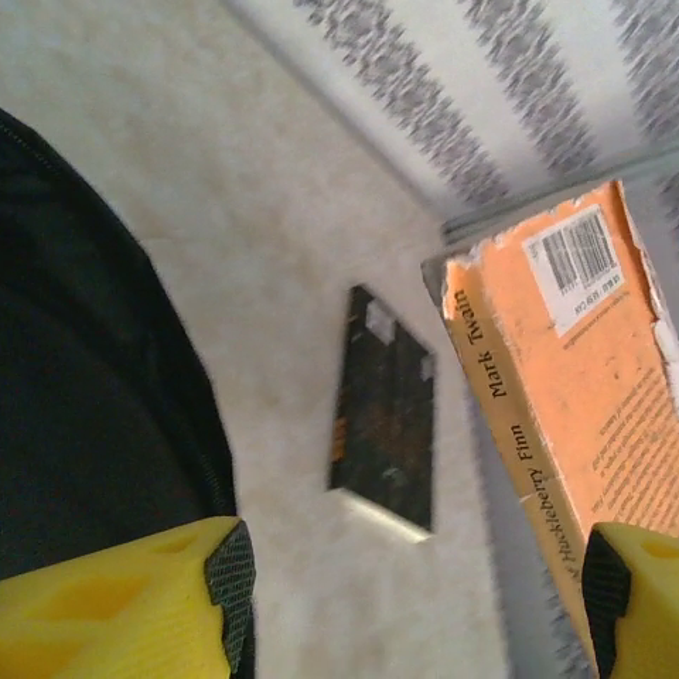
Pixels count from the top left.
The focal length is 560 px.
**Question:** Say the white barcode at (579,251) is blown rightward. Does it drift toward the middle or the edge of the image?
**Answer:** the edge

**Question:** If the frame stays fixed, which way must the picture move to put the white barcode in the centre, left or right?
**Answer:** left

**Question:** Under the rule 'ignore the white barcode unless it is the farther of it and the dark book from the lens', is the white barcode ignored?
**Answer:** yes

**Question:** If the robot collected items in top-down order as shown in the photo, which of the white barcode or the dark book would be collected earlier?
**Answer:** the white barcode

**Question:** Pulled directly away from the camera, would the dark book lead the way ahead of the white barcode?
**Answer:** yes

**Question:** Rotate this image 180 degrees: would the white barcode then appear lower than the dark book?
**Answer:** yes

